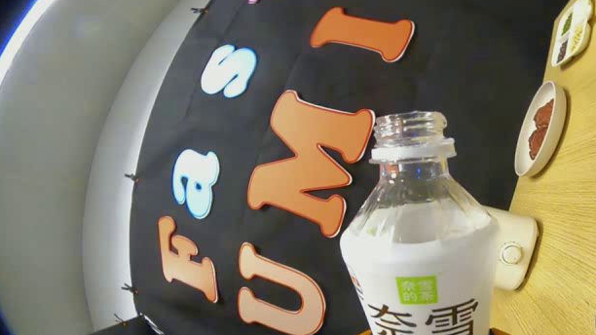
**Question:** Along the viewing direction, how far away is the surface at column 254, row 309?
A. 35.2in
B. 61.9in
C. 108.7in
**Answer:** A. 35.2in

**Question:** Work out how far the surface at column 486, row 100 is from the camera's viewpoint.
A. 6.1in
B. 25.6in
C. 52.5in
D. 12.4in
**Answer:** B. 25.6in

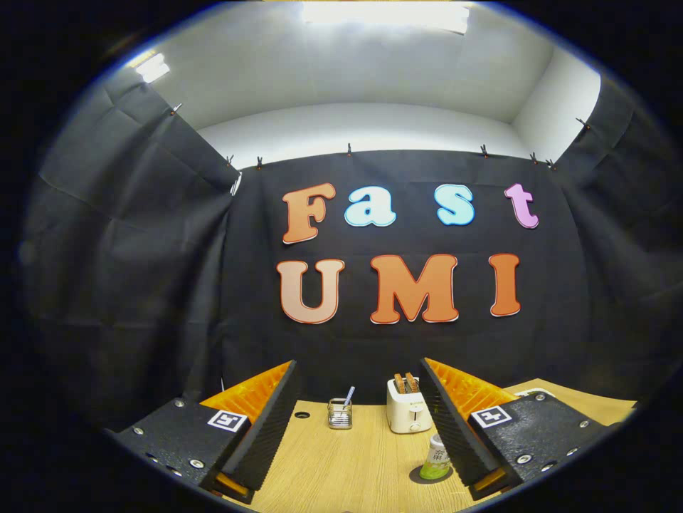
**Question:** Along the viewing direction, how far away is the white toaster at column 408, row 412?
A. 34.4in
B. 65.1in
C. 18.2in
D. 123.1in
**Answer:** C. 18.2in

**Question:** Work out how far the surface at column 297, row 163 is from the camera's viewpoint.
A. 48.6in
B. 23.0in
C. 10.9in
D. 102.6in
**Answer:** A. 48.6in

